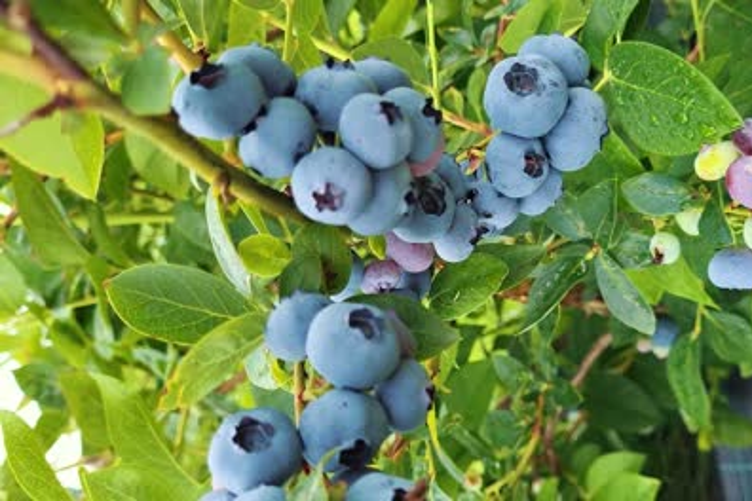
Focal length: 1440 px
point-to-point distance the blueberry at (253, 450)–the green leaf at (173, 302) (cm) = 6
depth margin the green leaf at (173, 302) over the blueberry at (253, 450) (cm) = 5
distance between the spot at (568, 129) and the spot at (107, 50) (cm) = 10
